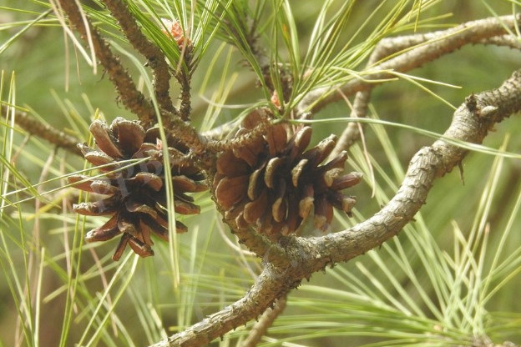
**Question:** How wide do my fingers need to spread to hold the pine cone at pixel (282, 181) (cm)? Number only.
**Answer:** 5.5

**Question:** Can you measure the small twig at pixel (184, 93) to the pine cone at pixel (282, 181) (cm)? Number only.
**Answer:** 5.4

